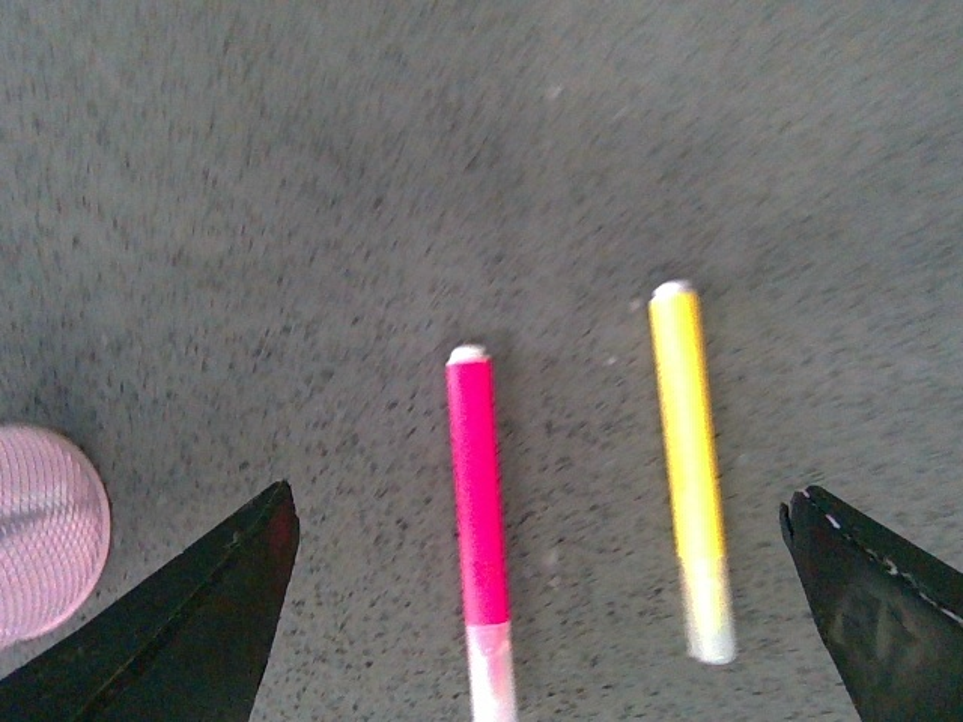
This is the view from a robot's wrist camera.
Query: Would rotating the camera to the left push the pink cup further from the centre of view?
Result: no
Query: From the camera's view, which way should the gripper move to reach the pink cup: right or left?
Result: left
